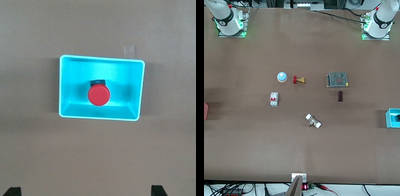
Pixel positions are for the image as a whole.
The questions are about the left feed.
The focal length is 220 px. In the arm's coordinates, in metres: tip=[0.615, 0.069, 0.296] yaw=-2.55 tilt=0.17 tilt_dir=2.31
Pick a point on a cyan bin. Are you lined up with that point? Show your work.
Cyan bin: at (68, 85)
Spot straight below the gripper: (92, 102)
Gap right in the image ≈ -0.047 m
Gap up in the image ≈ 0.038 m
Image right, in the arm's axes = (cos(yaw), sin(yaw)) = (cos(-2.55), sin(-2.55)) = (-0.830, -0.558)
Image up, in the arm's axes = (-sin(yaw), cos(yaw)) = (0.558, -0.830)
Move = gap right · image right + gap up · image up = -0.047 · (-0.830, -0.558) + 0.038 · (0.558, -0.830) = (0.060, -0.005) m
Goal = tip + move = (0.615, 0.069) + (0.060, -0.005) = (0.675, 0.064) m
Distance to move = √(0.060² + (-0.005)²) = 0.060 m
Lined up (within 0.02 m)? 0.060 ≥ 0.02, so no
